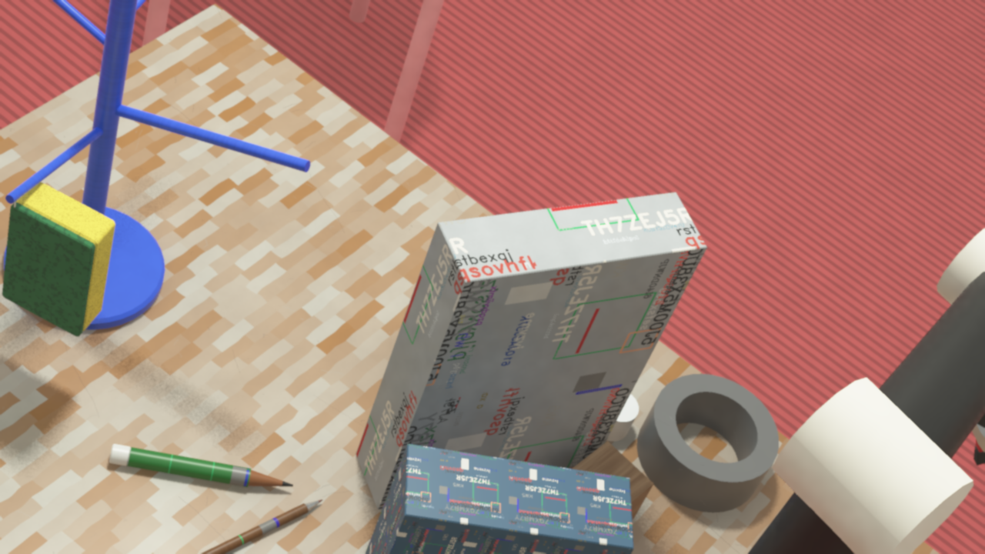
* **the sponge located at (57, 258) z distance from camera:** 1.4m
* **the box located at (530, 332) z distance from camera:** 1.4m
* **the marker located at (191, 467) z distance from camera:** 1.5m
* **point (124, 263) z distance from camera:** 1.6m
* **point (733, 445) z distance from camera:** 1.7m
* **point (67, 236) z distance from camera:** 1.4m
